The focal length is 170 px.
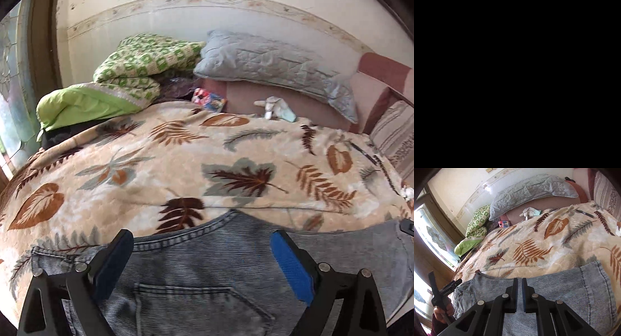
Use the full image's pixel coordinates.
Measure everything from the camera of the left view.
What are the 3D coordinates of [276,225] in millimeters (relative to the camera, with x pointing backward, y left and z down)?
(-212, -96, 76)

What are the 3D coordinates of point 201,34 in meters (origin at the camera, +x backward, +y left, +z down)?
(-0.673, 0.022, -0.674)

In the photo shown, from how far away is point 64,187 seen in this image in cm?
25.8

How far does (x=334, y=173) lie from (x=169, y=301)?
1.435ft

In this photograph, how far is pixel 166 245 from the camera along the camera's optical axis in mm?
178

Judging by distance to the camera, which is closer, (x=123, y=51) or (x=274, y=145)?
(x=274, y=145)

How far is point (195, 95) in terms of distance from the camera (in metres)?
0.61

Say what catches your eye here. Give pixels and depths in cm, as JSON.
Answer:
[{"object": "cream blanket", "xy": [173, 163], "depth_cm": 33.1}]

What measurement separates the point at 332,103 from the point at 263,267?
663mm

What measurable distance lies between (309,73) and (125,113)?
63.0 cm

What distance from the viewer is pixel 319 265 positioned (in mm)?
63

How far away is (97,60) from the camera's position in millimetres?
728

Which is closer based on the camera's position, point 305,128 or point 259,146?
point 259,146

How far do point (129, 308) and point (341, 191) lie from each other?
42.7cm

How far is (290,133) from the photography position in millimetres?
475

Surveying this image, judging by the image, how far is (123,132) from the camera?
445 millimetres

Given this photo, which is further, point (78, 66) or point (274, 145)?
point (78, 66)

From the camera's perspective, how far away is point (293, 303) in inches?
5.02
